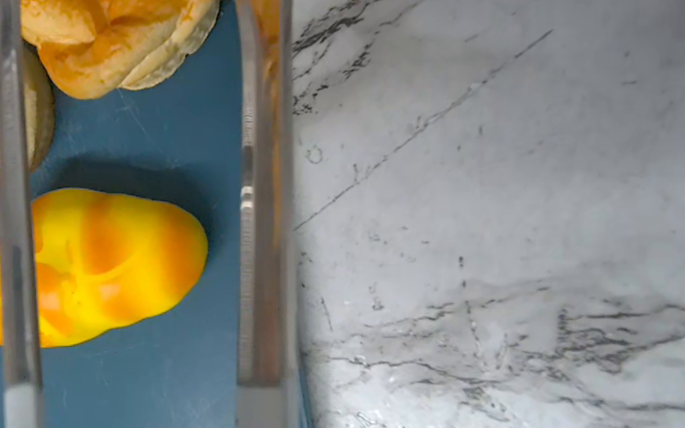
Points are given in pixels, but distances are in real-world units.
As the crow flies, point (342, 117) to point (590, 180) is 7.3 centimetres.
Relative to the camera, point (161, 124) sits at a depth of 21.5 centimetres.
The distance of point (355, 407) from point (677, 327) is about 9.4 centimetres.
Looking at point (121, 73) and point (342, 117), what sits nearer the lens is point (121, 73).
Measured in 3D, the distance from point (473, 132) to point (121, 73) is 11.4 centimetres.
From the viewpoint of this photo, point (677, 327) is 19.0 centimetres away.
The estimated depth of point (590, 180) from the camera is 19.0 centimetres.
